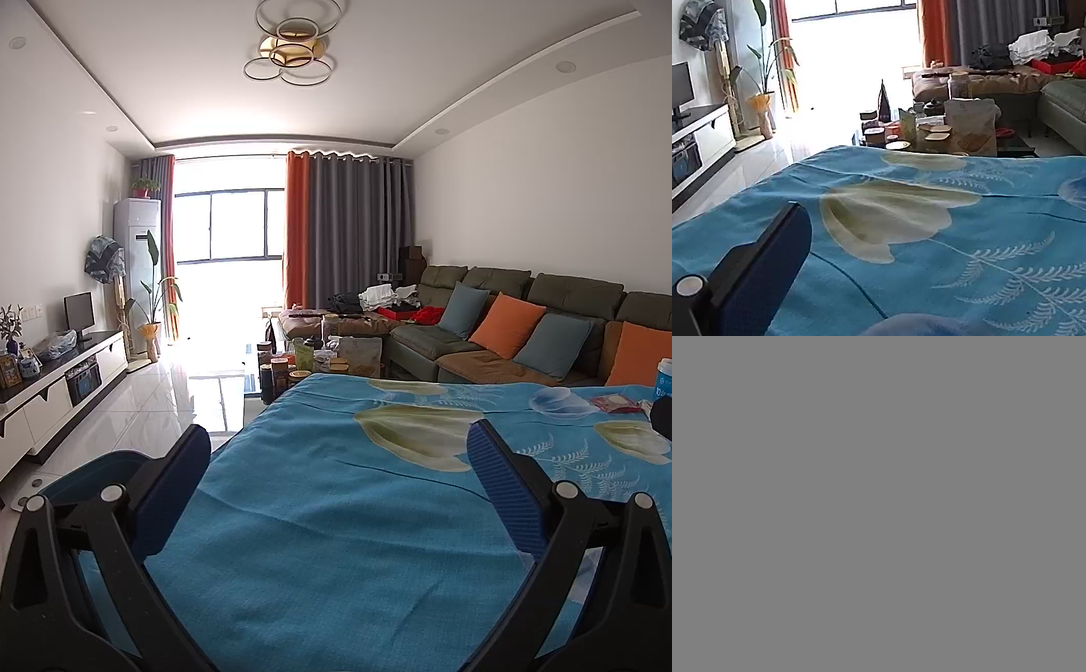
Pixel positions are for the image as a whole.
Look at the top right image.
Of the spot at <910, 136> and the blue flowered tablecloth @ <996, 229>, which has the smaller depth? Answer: blue flowered tablecloth @ <996, 229>
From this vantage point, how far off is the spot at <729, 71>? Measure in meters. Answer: 3.112
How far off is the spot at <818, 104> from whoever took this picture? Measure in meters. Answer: 4.047
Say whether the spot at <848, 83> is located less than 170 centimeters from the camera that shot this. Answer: No.
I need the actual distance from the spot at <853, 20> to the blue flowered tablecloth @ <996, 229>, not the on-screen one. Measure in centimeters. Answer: 380.2
